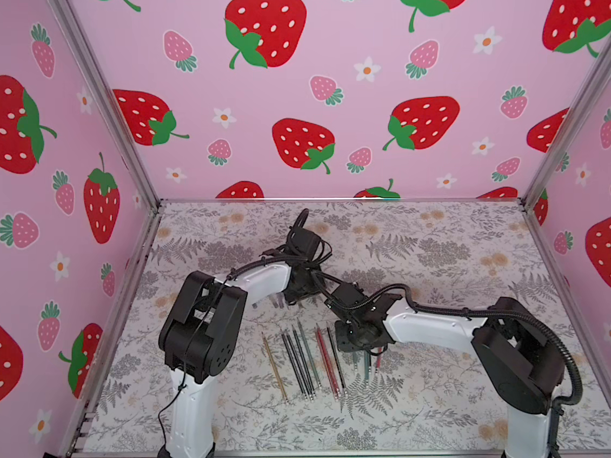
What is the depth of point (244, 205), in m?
1.23
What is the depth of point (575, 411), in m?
0.84
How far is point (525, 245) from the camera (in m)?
1.14
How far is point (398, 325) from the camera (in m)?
0.64
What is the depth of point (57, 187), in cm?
82.8
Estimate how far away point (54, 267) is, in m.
0.82
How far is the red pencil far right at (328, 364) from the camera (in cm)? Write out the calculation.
Opposite edges: (317, 326), (338, 401)
Actual span ≈ 17.6 cm
Apparent span = sqrt((338 - 317)^2 + (401 - 326)^2) = 78 px
Focal length ≈ 390 px
Depth = focal length * actual span / apparent span = 390 * 17.6 / 78 = 88.0 cm
